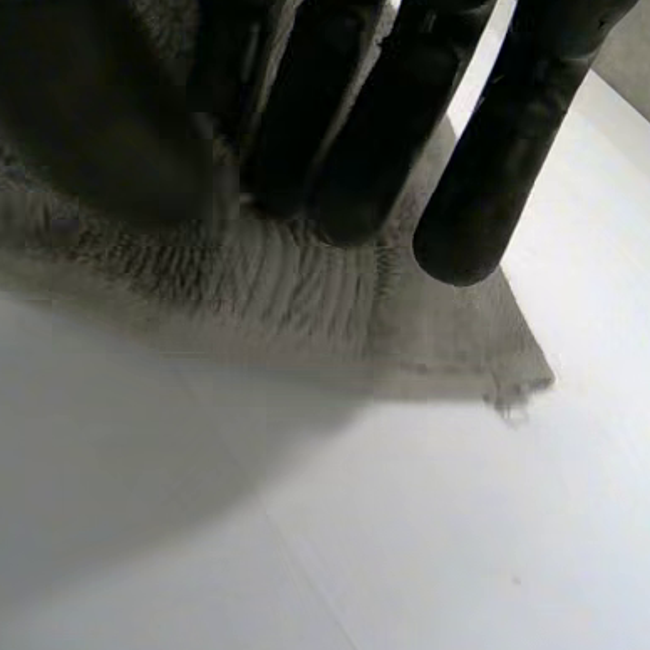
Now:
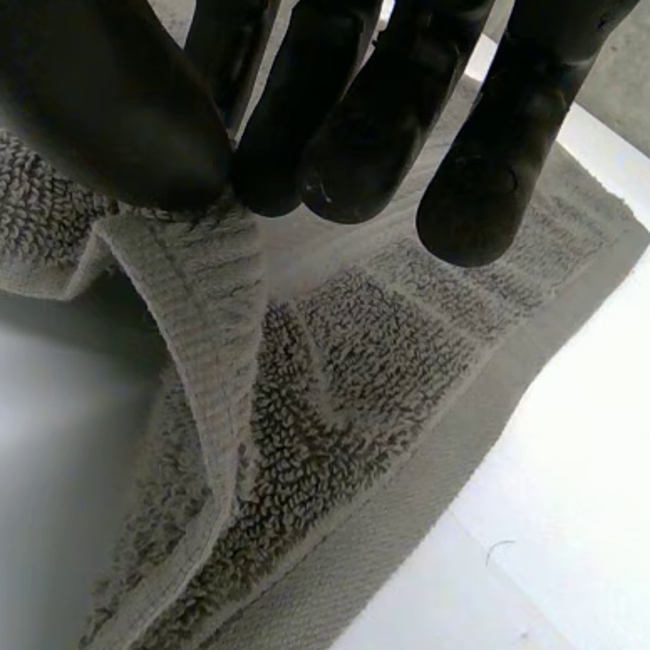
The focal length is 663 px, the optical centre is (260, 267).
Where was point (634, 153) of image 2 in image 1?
out of view
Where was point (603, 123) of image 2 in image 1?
out of view
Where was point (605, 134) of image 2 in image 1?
out of view
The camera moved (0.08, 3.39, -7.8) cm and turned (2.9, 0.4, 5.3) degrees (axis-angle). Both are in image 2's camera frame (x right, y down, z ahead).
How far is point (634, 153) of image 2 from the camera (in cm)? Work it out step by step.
In image 1: out of view, so can't triangulate
Estimated depth ≈ 57.6 cm
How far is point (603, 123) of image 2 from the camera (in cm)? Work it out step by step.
In image 1: out of view, so can't triangulate
Estimated depth ≈ 61.0 cm
